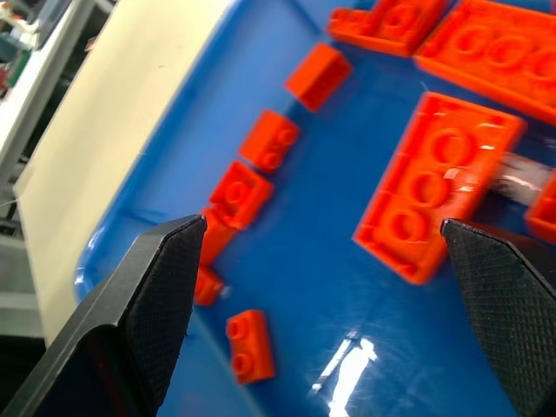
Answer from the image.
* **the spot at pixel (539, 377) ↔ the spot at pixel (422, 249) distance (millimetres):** 58
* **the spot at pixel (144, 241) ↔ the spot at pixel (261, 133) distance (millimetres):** 124
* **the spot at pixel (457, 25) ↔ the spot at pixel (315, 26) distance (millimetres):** 84
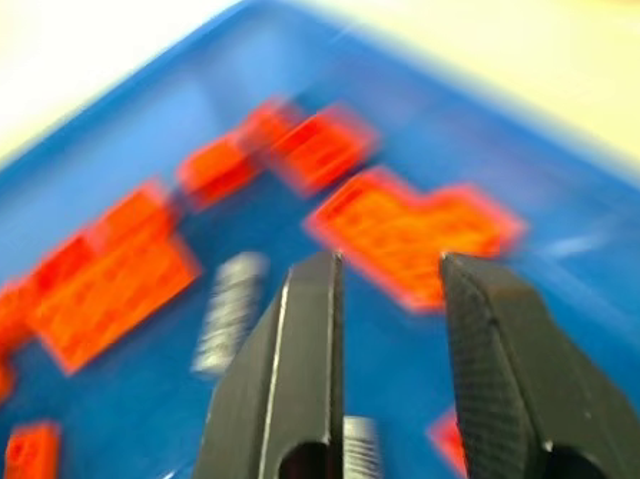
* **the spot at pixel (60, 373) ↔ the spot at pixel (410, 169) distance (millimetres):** 164
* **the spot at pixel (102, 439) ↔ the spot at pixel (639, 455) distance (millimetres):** 195
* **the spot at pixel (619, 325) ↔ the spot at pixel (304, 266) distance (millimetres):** 131
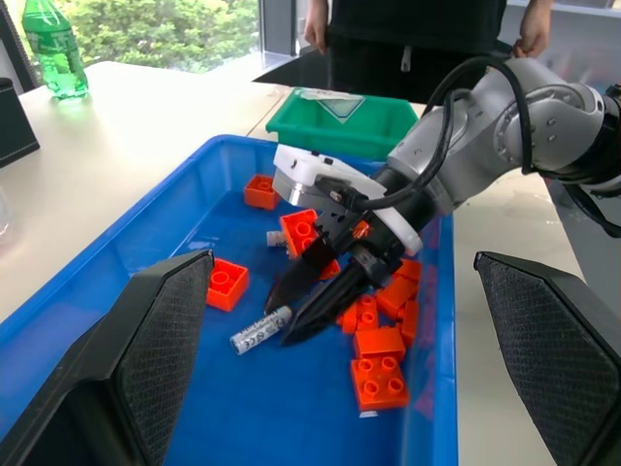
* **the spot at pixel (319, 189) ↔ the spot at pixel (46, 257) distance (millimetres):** 255
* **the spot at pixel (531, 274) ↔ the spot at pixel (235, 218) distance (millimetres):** 307
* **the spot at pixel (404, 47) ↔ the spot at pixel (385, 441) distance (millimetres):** 796
